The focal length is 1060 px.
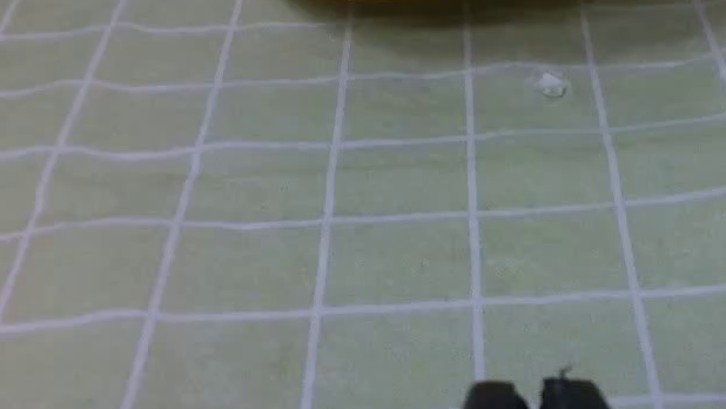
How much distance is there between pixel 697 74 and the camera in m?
0.384

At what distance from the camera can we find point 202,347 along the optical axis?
12.47 inches

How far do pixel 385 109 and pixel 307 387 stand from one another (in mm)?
126

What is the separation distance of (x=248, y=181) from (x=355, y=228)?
0.046m

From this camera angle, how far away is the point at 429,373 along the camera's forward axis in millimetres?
299

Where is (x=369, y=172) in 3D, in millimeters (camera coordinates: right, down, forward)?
(2, -11, 366)

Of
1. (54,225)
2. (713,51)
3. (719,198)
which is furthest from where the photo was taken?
(713,51)

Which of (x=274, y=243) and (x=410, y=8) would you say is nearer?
(x=274, y=243)

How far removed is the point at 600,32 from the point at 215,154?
156 millimetres

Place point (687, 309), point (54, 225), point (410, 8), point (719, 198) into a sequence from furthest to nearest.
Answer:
point (410, 8) > point (54, 225) > point (719, 198) > point (687, 309)

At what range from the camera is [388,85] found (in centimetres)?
40.2

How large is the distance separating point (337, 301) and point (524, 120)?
0.103 m

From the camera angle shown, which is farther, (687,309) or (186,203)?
(186,203)

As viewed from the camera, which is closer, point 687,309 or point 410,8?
point 687,309

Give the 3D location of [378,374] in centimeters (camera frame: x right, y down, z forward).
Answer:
(0.5, 4.8, 30.1)

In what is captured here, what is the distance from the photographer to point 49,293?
0.341m

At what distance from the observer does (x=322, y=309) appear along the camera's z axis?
0.322 m

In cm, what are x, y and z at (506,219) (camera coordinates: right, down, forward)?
(4.6, 0.5, 34.1)

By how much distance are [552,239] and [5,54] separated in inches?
9.51

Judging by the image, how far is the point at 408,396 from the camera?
294 mm

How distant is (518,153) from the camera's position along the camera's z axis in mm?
364

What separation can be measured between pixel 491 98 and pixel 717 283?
0.118 meters

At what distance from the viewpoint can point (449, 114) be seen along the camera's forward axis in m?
0.385
